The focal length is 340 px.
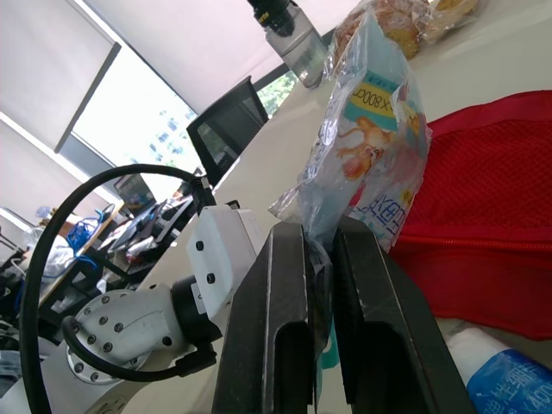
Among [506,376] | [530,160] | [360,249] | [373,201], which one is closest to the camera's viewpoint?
[360,249]

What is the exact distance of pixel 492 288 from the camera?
0.582 ft

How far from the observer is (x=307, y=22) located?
2.046ft

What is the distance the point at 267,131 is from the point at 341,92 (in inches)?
25.42

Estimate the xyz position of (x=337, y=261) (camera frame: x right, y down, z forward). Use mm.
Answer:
(13, 12, 74)

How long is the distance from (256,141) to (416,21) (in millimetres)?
384

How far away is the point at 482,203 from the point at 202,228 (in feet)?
0.563

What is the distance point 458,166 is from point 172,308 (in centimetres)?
22.2

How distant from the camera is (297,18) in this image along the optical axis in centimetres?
61.5

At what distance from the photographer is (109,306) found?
0.719 ft

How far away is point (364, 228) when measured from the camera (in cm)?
7.9

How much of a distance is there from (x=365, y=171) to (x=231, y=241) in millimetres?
105

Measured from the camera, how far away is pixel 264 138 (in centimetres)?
70.3

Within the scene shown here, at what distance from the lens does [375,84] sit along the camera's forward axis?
0.087 metres

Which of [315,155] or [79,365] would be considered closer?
[315,155]

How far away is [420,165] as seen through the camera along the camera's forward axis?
4.11 inches

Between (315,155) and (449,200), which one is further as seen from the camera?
(449,200)

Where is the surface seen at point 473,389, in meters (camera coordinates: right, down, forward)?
(0.083, 0.077, 0.140)

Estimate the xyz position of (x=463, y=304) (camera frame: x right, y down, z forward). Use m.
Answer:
(0.102, 0.053, 0.184)

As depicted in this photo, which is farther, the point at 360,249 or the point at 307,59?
the point at 307,59

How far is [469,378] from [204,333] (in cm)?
15.5

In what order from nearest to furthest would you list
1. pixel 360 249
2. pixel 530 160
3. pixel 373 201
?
pixel 360 249
pixel 373 201
pixel 530 160

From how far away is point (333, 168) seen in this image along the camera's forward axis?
8.0cm
